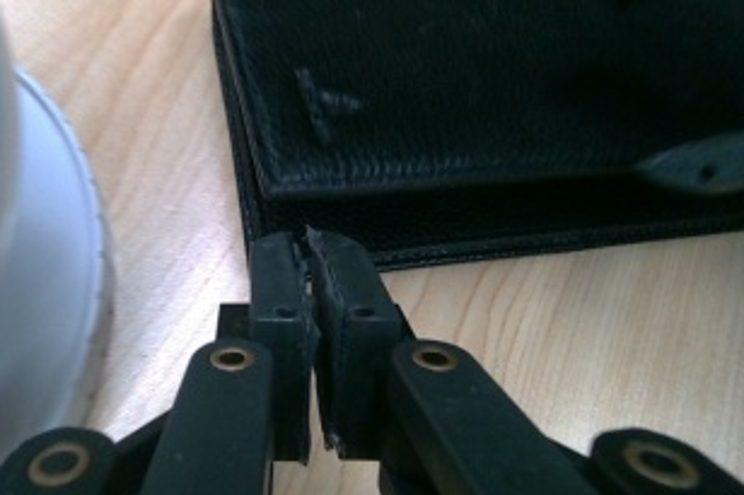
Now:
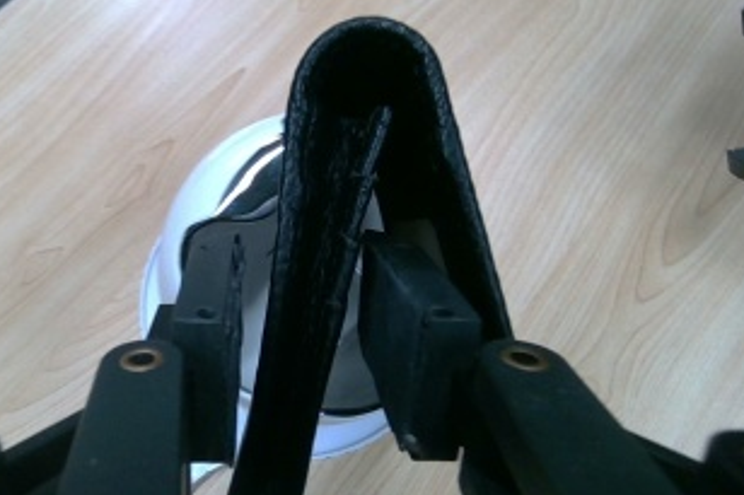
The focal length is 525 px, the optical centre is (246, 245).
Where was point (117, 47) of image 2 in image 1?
out of view
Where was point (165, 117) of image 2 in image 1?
out of view
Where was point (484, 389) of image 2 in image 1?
on the gripper
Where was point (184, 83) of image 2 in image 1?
out of view
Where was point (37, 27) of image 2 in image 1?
out of view
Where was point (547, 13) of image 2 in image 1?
out of view
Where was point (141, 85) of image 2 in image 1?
out of view
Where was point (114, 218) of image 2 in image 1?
out of view
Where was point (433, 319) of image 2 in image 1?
on the gripper
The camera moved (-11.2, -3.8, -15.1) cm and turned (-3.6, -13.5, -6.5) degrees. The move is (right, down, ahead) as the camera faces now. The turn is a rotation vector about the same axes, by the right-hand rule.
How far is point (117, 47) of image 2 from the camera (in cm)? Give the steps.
In image 1: out of view, so can't triangulate
Depth by eye ≈ 37.2 cm
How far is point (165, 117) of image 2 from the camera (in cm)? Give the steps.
In image 1: out of view, so can't triangulate
Depth by eye ≈ 34.8 cm
